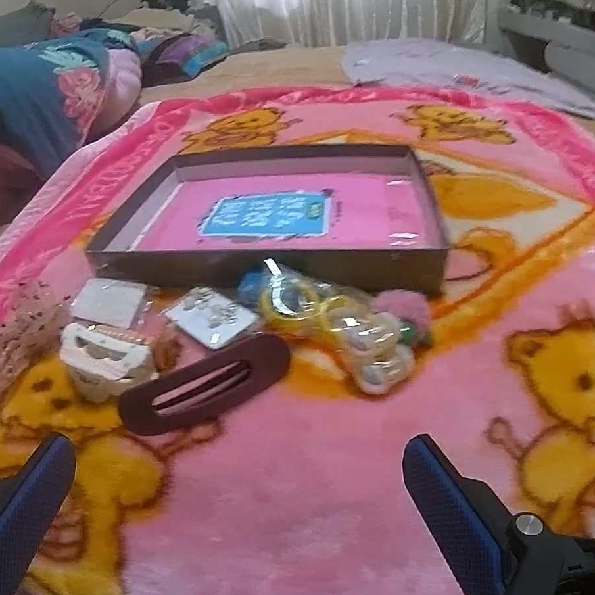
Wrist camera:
From where this photo was taken, how far away is the maroon clip? I need it in inches.
Answer: 9.1
So how far away from us is the pink bear blanket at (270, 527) in this picture? I need it in inches.
Answer: 7.3
